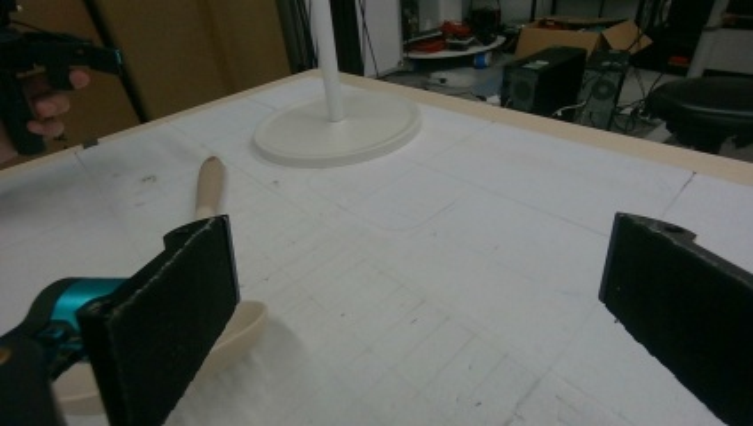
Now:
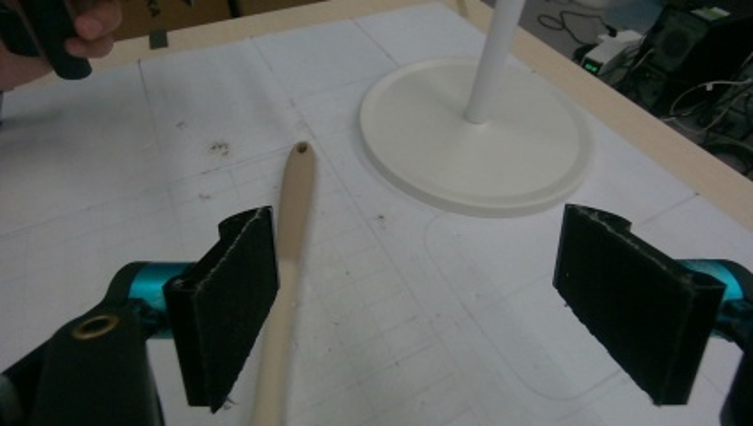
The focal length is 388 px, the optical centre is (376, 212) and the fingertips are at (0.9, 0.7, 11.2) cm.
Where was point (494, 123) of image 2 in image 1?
[350, 118]
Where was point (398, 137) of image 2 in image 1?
[283, 140]
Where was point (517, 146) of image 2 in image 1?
[367, 125]
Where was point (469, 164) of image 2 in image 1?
[335, 140]
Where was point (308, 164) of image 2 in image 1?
[216, 167]
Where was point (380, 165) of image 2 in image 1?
[272, 156]
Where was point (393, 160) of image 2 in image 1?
[279, 150]
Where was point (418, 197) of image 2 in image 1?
[301, 166]
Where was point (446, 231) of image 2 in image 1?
[324, 177]
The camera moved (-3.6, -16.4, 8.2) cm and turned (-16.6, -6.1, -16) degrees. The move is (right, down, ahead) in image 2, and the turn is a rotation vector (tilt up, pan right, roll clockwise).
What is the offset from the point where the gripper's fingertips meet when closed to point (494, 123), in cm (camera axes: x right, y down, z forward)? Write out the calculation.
Same point in image 1: (350, 118)
Lens distortion: small
Corrected for the turn = (350, 118) rotated by (16.6, 6.1, 16) degrees = (438, -11)
Disparity in y = -11 - 123 = -134 px
Pixels from centre = -11 - 212 = -223 px
Depth = (focal length · move down - pixels from centre · move ahead) / disparity = (388 · (-16.4) - (-223) · 8.2) / (-134) = (-6363.2 - (-1828.6)) / (-134) = -4534.6 / (-134) = 33.8 cm
Right of the camera = (x - centre x) · depth / focal length = (494 - 376) · 33.8 / 388 = 10.3 cm
Down from the camera = (y - centre y) · depth / focal length = (123 - 212) · 33.8 / 388 = -7.8 cm
From the fingertips = (right, down, depth) - fingertips = (10.3, -7.8, 33.8) - (0.9, 0.7, 11.2) = (9.4, -8.5, 22.6) cm
Between the fingers? no
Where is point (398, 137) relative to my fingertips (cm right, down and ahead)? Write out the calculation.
Same point in image 1: (283, 140)
Lens distortion: small
Corrected for the turn = (283, 140) rotated by (16.6, 6.1, 16) degrees = (360, -3)
Disparity in y = -3 - 137 = -140 px
Pixels from centre = -3 - 212 = -215 px
Depth = (focal length · move down - pixels from centre · move ahead) / disparity = (388 · (-16.4) - (-215) · 8.2) / (-140) = (-6363.2 - (-1763)) / (-140) = -4600.2 / (-140) = 32.9 cm
Right of the camera = (x - centre x) · depth / focal length = (398 - 376) · 32.9 / 388 = 1.9 cm
Down from the camera = (y - centre y) · depth / focal length = (137 - 212) · 32.9 / 388 = -6.4 cm
From the fingertips = (right, down, depth) - fingertips = (1.9, -6.4, 32.9) - (0.9, 0.7, 11.2) = (1.0, -7.1, 21.7) cm
Between the fingers? no
